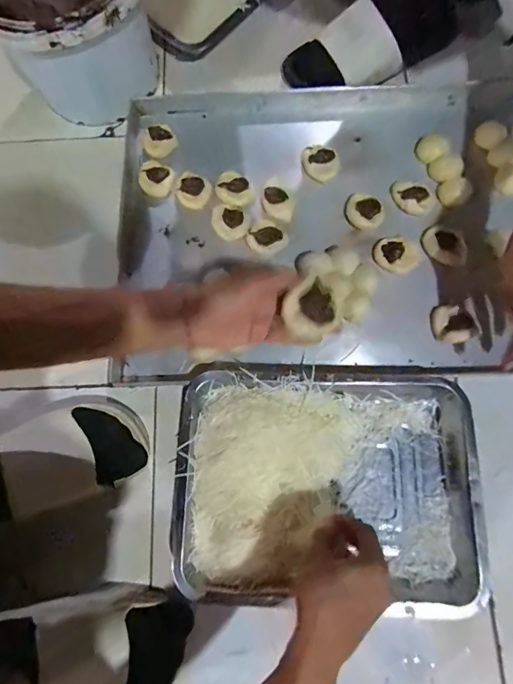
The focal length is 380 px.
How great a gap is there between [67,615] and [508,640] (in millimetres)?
496

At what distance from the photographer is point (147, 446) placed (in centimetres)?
47.6

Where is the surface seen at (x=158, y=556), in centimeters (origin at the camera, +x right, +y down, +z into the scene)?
(-12.1, 26.3, 46.4)

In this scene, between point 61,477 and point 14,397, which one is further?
point 14,397

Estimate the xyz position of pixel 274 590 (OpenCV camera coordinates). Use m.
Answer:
(0.019, 0.273, 0.417)

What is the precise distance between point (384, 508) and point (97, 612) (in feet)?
1.131

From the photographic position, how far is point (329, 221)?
608 millimetres

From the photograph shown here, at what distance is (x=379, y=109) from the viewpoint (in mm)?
578

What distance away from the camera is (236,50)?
611mm

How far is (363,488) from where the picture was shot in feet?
1.526

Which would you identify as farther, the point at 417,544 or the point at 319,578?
the point at 417,544

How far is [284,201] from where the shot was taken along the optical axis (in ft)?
1.815

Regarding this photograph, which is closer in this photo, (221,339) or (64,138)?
(221,339)

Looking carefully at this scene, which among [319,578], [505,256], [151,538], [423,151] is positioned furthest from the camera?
[423,151]

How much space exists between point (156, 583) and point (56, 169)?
0.618 m

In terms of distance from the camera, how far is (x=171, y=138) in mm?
578

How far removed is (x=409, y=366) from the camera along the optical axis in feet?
1.658

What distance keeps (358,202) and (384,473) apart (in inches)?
14.67

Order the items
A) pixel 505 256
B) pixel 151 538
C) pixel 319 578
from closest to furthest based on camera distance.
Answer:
1. pixel 319 578
2. pixel 505 256
3. pixel 151 538

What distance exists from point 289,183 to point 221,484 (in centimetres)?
42.9

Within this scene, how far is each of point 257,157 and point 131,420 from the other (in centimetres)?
48.3

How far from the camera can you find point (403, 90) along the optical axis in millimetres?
571

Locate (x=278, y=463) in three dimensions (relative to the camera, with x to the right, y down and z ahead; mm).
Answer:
(27, 145, 452)
